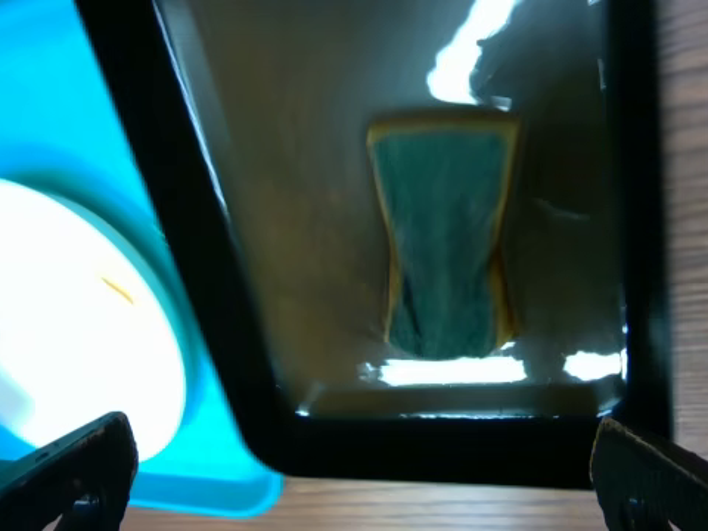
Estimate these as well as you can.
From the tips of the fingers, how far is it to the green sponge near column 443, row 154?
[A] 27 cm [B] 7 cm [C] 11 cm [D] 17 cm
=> [C] 11 cm
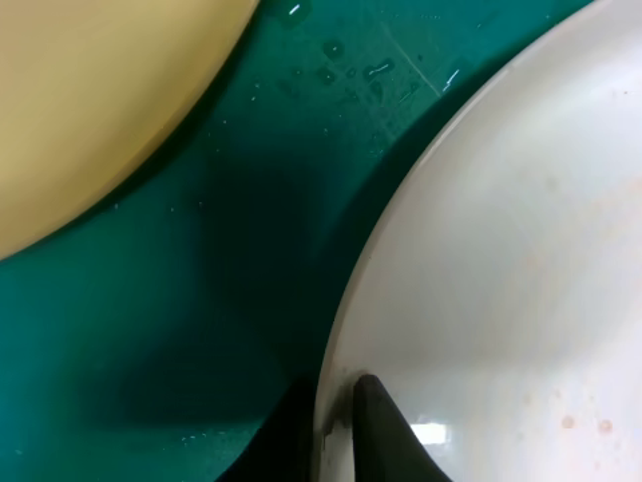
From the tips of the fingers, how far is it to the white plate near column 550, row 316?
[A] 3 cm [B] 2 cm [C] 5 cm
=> [C] 5 cm
